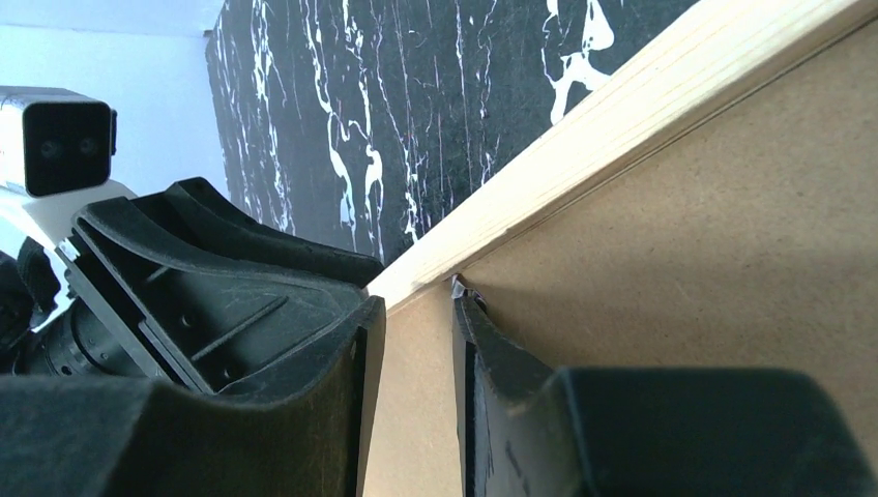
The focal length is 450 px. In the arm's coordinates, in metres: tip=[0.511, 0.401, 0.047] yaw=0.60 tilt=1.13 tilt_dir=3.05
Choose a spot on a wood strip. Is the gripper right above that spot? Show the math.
Wood strip: at (733, 41)
Going straight down, the gripper lands at: (458, 296)
Error right in the image ≈ 0.083 m
Error up in the image ≈ 0.069 m
Image right, in the arm's axes = (cos(yaw), sin(yaw)) = (cos(0.60), sin(0.60)) = (0.825, 0.565)
Image up, in the arm's axes = (-sin(yaw), cos(yaw)) = (-0.565, 0.825)
Move = error right × image right + error up × image up = 0.083 × (0.825, 0.565) + 0.069 × (-0.565, 0.825) = (0.029, 0.104) m
New position = tip + move = (0.511, 0.401) + (0.029, 0.104) = (0.540, 0.505) m
Length of the move = √(0.029² + 0.104²) = 0.108 m
Lined up (within 0.02 m)? 0.108 ≥ 0.02, so no
